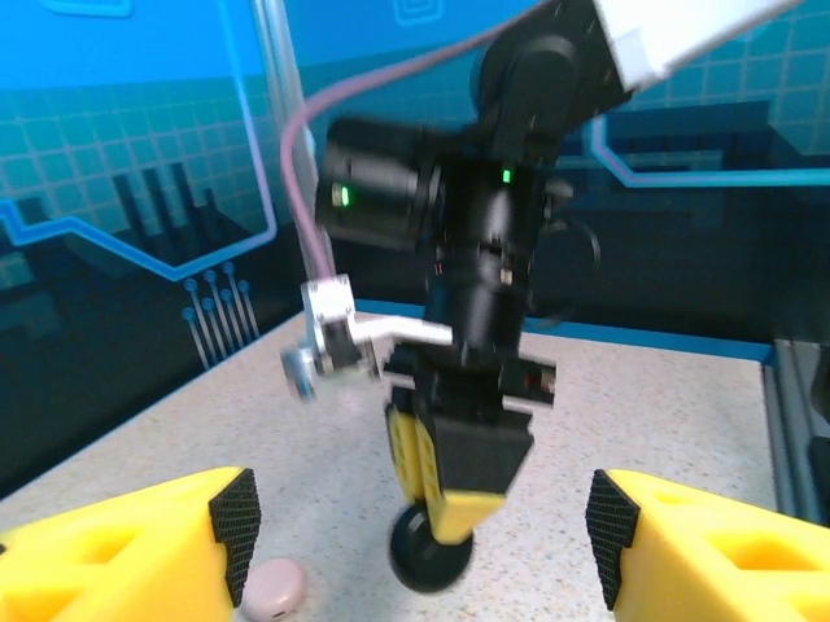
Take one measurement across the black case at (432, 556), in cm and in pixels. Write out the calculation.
Actual size: about 4.1 cm
Edges: (393, 530), (459, 574)
Size in the image = sqrt((459 - 393)^2 + (574 - 530)^2) = 79 px
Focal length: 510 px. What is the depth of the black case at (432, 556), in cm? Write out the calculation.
Depth = focal length * actual size / size in the image = 510 * 4.1 / 79 = 26.5 cm
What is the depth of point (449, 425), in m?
0.241
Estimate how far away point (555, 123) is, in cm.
23.3
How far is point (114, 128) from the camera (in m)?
0.630
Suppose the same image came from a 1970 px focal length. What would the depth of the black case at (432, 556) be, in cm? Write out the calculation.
Depth = focal length * actual size / size in the image = 1970 * 4.1 / 79 = 102.2 cm
